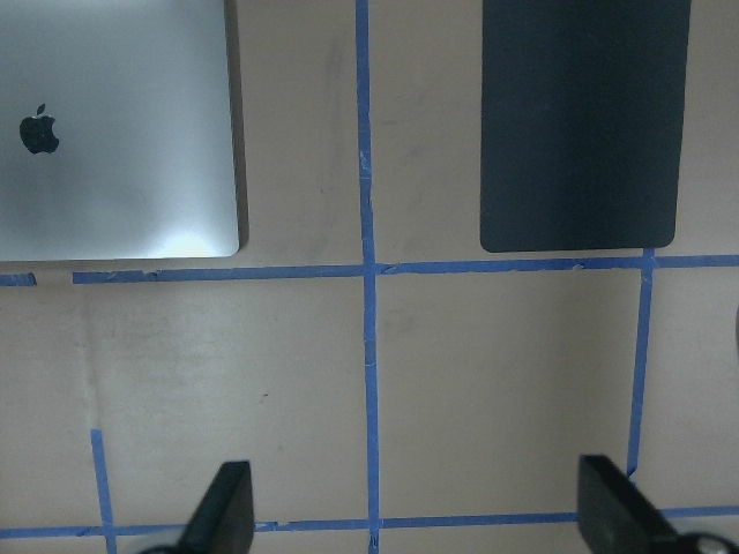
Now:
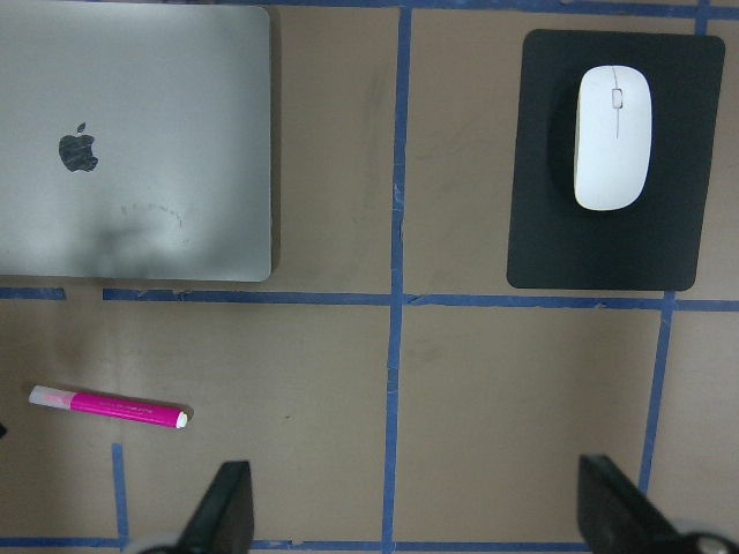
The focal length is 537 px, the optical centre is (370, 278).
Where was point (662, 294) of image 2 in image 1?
[641, 252]
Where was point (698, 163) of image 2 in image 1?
[670, 115]
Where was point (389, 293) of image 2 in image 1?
[361, 264]
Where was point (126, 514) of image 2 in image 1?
[109, 500]
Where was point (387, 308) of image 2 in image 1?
[360, 279]
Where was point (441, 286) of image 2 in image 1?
[414, 254]
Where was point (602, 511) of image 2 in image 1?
on the gripper
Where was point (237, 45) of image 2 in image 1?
[192, 17]
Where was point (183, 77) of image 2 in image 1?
[139, 53]
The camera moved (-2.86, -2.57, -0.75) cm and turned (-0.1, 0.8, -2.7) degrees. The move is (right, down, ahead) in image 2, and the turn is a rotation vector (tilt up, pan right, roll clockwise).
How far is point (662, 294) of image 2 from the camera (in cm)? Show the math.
Match in image 1: (641, 252)
Lens distortion: small
Without the rotation = (641, 252) rotated by (0.1, -0.8, 2.7) degrees = (633, 264)
Parallax in y = 264 − 294 = -30 px
Pixels from centre = 264 − 278 = -14 px
Depth = (focal length × move down − pixels from centre × move ahead) / parallax = (537 × (-2.57) − (-14) × (-0.75)) / (-30) = (-1380.09 − 10.5) / (-30) = -1390.59 / (-30) = 46.4 cm
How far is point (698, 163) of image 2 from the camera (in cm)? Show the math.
Match in image 1: (670, 115)
Lens distortion: small
Without the rotation = (670, 115) rotated by (0.1, -0.8, 2.7) degrees = (668, 129)
Parallax in y = 129 − 163 = -34 px
Pixels from centre = 129 − 278 = -149 px
Depth = (focal length × move down − pixels from centre × move ahead) / parallax = (537 × (-2.57) − (-149) × (-0.75)) / (-34) = (-1380.09 − 111.75) / (-34) = -1491.84 / (-34) = 43.9 cm
